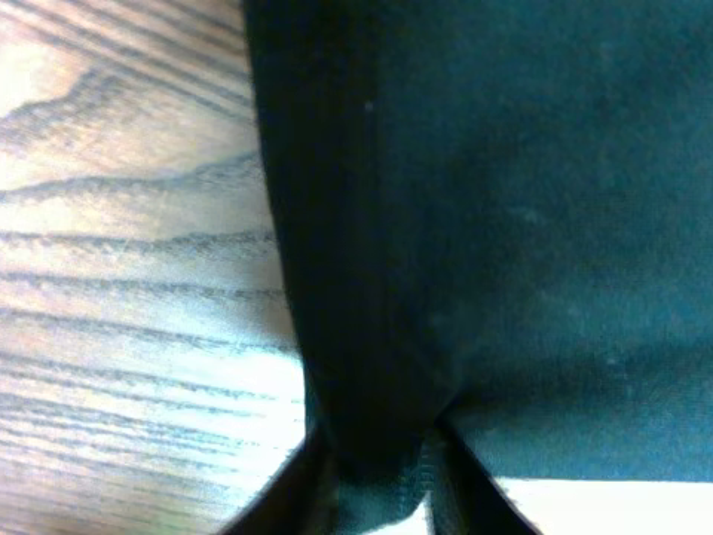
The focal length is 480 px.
(1) How far back from the lens is point (452, 339)? Answer in centimetres.
Solution: 9.3 cm
(2) How far do you reckon point (95, 347) is from point (388, 234)? Answer in centimetres.
Solution: 6.7 cm
(3) Estimate depth: point (444, 244). Answer in centimetres.
Solution: 8.7 cm
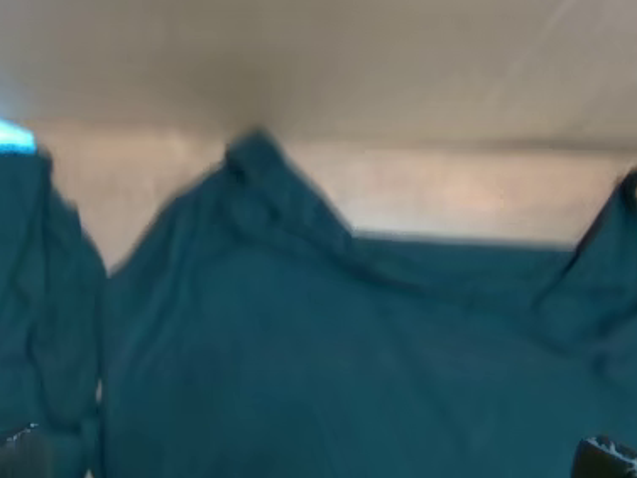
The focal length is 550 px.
(4) How far back from the lens is point (563, 201)? Answer in centimetres.
Solution: 62.7 cm
(5) How far do you reckon point (577, 49) is from point (355, 159)? Answer in centimetres.
Solution: 23.7 cm
(6) Estimate depth: point (577, 49). Answer in centimetres.
Solution: 47.9 cm
